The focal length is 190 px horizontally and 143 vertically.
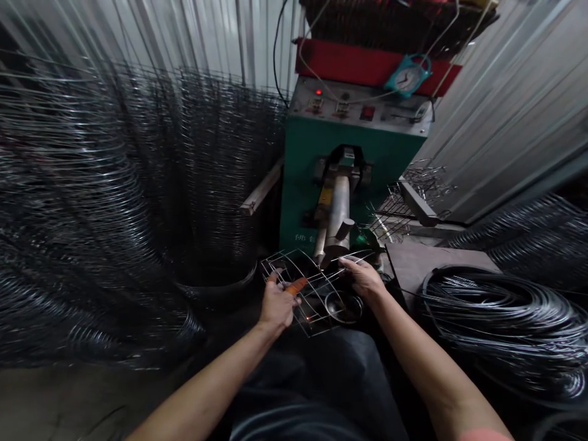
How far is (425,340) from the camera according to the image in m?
0.276

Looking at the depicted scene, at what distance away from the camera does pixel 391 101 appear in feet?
1.497

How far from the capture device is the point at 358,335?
44.6 centimetres

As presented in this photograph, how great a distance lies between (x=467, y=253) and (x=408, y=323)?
2.398 feet

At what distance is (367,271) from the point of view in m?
0.379

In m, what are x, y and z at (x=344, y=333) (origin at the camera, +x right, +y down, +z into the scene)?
(0.121, 0.359, 0.447)

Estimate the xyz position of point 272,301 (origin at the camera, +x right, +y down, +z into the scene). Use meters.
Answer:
(-0.036, 0.188, 0.336)

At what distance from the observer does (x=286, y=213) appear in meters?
0.772

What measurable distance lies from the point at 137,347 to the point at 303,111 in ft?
3.850

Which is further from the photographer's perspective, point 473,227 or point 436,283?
point 473,227

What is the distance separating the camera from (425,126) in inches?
17.79

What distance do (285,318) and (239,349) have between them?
82 millimetres

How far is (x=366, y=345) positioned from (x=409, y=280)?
326 millimetres

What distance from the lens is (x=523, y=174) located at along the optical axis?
1090 mm

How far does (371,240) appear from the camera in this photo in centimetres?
93.3

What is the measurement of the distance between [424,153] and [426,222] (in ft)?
2.975

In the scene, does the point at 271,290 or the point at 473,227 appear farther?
the point at 473,227

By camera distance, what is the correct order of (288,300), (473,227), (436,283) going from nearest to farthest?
(288,300)
(436,283)
(473,227)

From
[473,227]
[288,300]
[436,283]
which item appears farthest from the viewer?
[473,227]

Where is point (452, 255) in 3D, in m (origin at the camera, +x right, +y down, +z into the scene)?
(0.663, 0.194, 0.755)

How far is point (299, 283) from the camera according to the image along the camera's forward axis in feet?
1.195

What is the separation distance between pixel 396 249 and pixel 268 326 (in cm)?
67.4
